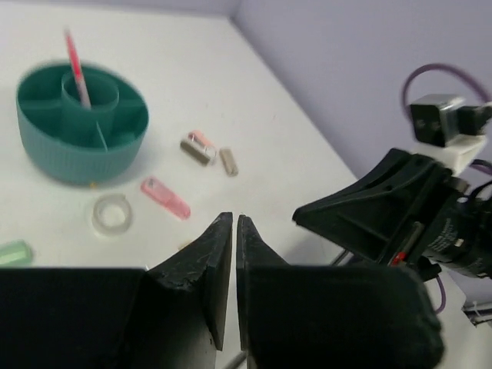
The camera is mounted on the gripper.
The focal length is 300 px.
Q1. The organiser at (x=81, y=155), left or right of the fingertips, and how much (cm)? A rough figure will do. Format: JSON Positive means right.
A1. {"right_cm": -18}

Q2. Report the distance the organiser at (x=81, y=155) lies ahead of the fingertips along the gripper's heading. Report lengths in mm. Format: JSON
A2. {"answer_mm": 162}

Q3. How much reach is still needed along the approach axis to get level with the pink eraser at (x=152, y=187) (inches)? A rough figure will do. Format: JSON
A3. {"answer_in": 8}

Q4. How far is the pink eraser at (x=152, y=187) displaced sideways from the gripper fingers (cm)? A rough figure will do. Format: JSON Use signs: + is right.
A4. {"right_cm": -14}

